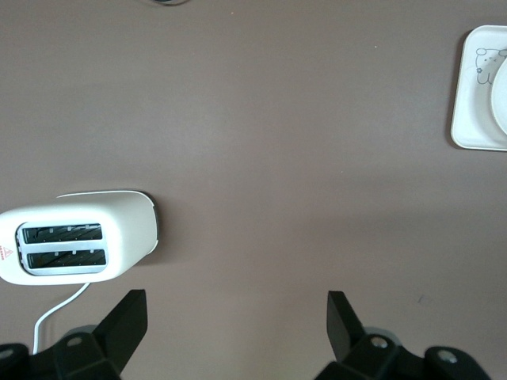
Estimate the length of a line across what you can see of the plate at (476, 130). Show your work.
True span ≈ 22.1 cm
Edge pixels: (478, 27), (478, 148)
Span in pixels = 148 - 27 = 121 px
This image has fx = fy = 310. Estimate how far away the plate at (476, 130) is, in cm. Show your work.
Distance from the camera = focal length × true span / span in pixels = 310 × 22.1 / 121 = 56.6 cm
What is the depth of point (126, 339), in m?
0.128
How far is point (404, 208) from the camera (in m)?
0.609
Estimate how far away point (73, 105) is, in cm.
60.4
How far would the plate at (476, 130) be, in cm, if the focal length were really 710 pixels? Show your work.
Distance from the camera = focal length × true span / span in pixels = 710 × 22.1 / 121 = 129.7 cm
